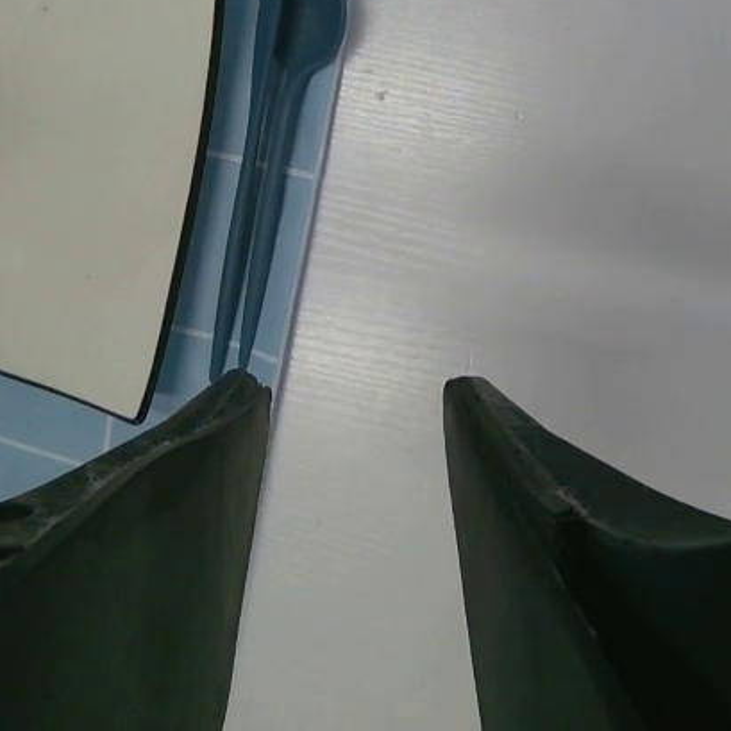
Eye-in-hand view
Is the separation between the blue spoon @ column 311, row 33 and the tool tip below 300 millimeters? Write 1 for yes and 0 for no.
1
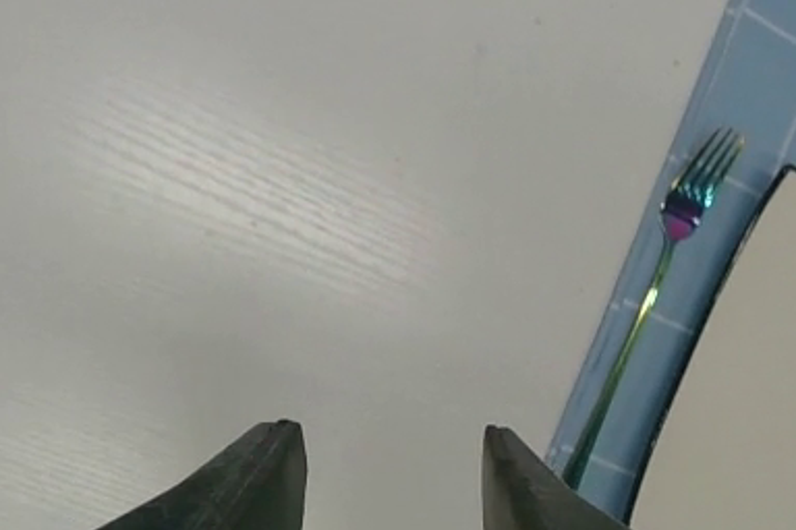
Is the separation between the fork and the tool tip below 150 millimeters? Write 1 for yes and 0 for no.
0
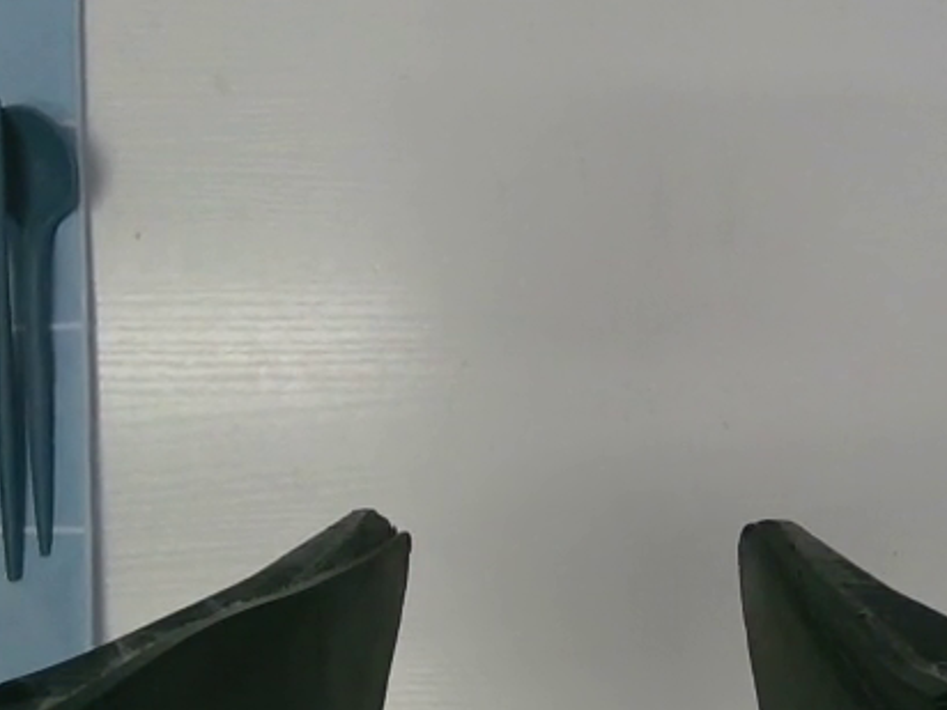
Is the separation between the blue spoon @ column 35, row 148 and the tool tip below 700 millimeters? Write 1 for yes and 0 for no.
1
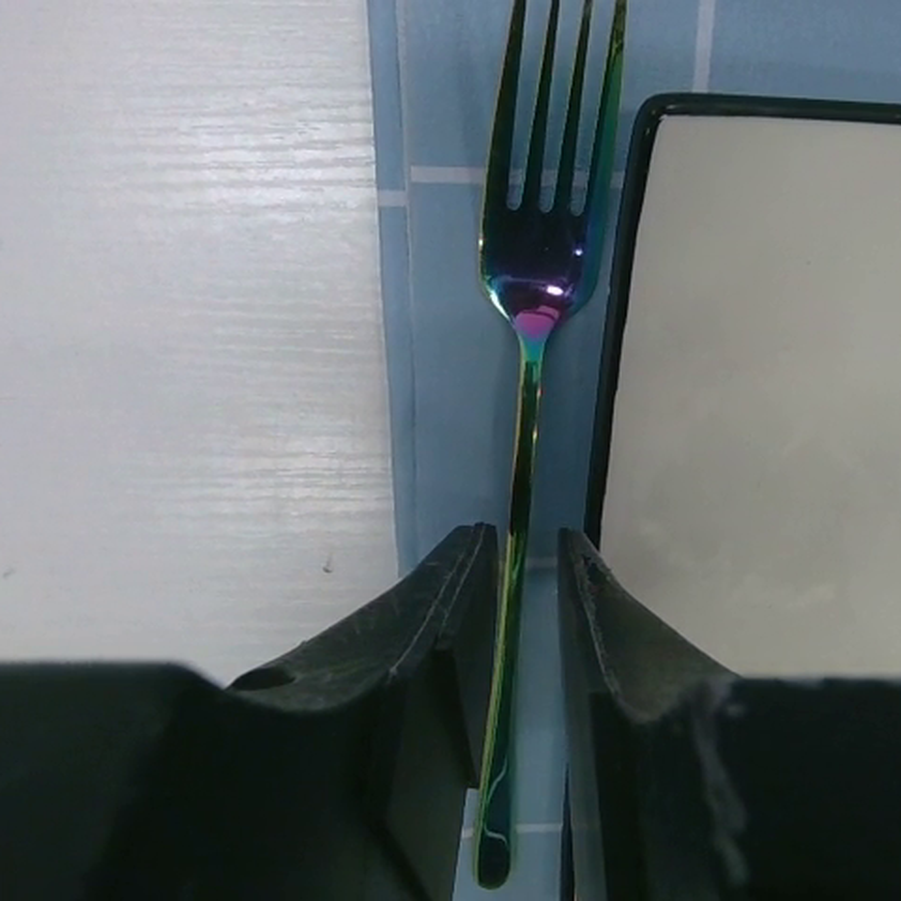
Is the separation between the fork and the tool tip below 120 millimeters? Write 1 for yes and 0 for no.
1
